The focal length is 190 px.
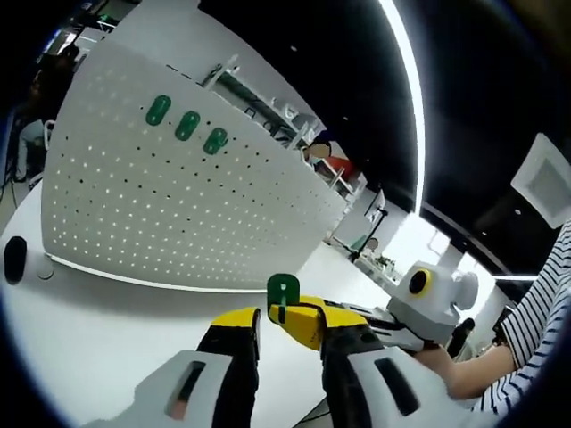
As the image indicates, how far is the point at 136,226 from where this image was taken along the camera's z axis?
238 mm

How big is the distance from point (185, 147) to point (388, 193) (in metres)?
5.661

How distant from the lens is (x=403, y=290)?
0.151 meters

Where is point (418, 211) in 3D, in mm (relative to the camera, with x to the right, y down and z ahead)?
(3641, -213, 4303)

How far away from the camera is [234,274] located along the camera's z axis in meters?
0.439

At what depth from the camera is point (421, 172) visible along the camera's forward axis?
8.092 feet

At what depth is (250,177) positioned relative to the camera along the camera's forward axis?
1.073ft

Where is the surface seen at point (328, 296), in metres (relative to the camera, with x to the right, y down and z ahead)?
(0.194, 0.359, 0.815)

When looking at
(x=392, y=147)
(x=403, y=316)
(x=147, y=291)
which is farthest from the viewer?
(x=392, y=147)

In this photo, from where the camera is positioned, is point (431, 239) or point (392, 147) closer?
point (392, 147)

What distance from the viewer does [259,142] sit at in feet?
0.979

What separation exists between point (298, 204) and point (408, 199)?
5.301 metres

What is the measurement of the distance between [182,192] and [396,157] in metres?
3.980

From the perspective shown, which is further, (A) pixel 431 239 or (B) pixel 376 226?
(A) pixel 431 239

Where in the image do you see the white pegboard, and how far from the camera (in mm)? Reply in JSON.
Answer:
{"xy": [161, 214], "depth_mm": 257}

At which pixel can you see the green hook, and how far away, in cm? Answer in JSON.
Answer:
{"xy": [283, 292], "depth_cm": 13.3}

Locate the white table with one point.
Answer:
[80,325]

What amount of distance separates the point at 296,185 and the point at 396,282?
140.46 inches

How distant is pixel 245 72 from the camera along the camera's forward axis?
2118 mm

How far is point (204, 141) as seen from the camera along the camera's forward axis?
244 millimetres
